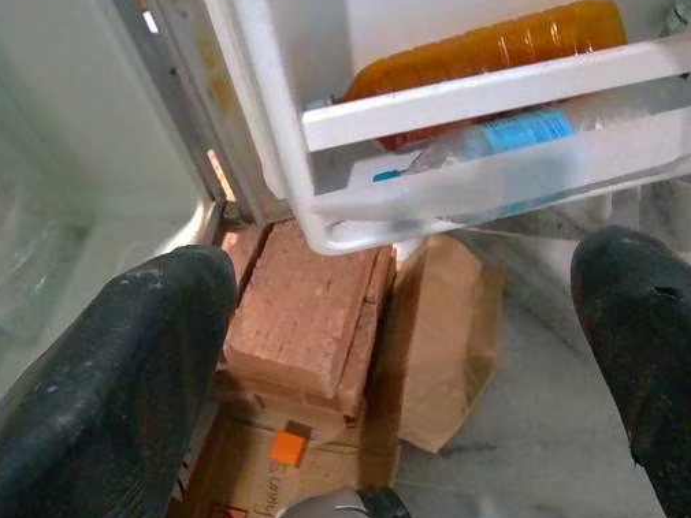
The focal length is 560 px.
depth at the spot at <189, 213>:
46 cm
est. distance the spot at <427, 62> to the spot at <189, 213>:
23 cm
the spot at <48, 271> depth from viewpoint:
42 cm
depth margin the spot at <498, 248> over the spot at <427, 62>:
36 cm
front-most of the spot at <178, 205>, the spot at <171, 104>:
the spot at <171, 104>
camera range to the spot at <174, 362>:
7 cm
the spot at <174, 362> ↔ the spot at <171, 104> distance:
33 cm
